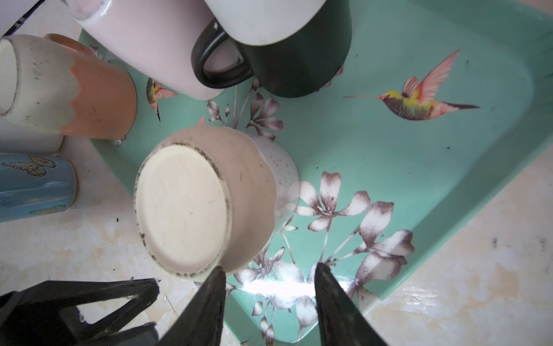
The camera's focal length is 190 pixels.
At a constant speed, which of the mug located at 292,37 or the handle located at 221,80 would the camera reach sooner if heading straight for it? The mug.
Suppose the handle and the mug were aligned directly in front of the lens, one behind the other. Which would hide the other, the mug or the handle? The mug.
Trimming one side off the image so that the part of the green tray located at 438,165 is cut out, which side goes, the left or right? Right.
